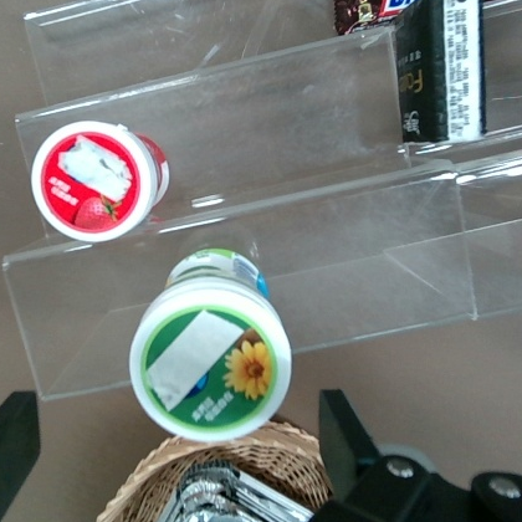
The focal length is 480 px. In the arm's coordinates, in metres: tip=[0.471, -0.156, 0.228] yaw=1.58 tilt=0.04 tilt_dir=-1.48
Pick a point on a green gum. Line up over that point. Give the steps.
Green gum: at (206, 359)
Going straight down, the gripper lands at: (182, 389)
Gap right in the picture ≈ 0.009 m
Gap up in the picture ≈ 0.011 m
Picture right, in the arm's axes = (cos(yaw), sin(yaw)) = (cos(1.58), sin(1.58)) = (-0.009, 1.000)
Picture up, in the arm's axes = (-sin(yaw), cos(yaw)) = (-1.000, -0.009)
Move = gap right * picture right + gap up * picture up = 0.009 * (-0.009, 1.000) + 0.011 * (-1.000, -0.009) = (-0.011, 0.009) m
Target = tip + move = (0.471, -0.156) + (-0.011, 0.009) = (0.460, -0.147) m
Length of the move = sqrt((-0.011)^2 + 0.009^2) = 0.014 m
Lined up before moving (within 0.02 m)? 0.014 < 0.02, so yes
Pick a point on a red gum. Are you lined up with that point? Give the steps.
Red gum: at (91, 178)
Going straight down, the gripper lands at: (182, 389)
Gap right in the picture ≈ -0.044 m
Gap up in the picture ≈ 0.069 m
Picture right, in the arm's axes = (cos(yaw), sin(yaw)) = (cos(1.58), sin(1.58)) = (-0.009, 1.000)
Picture up, in the arm's axes = (-sin(yaw), cos(yaw)) = (-1.000, -0.009)
Move = gap right * picture right + gap up * picture up = -0.044 * (-0.009, 1.000) + 0.069 * (-1.000, -0.009) = (-0.069, -0.045) m
Target = tip + move = (0.471, -0.156) + (-0.069, -0.045) = (0.402, -0.201) m
Length of the move = sqrt((-0.069)^2 + (-0.045)^2) = 0.082 m
Lined up (within 0.02 m)? 0.082 >= 0.02, so no
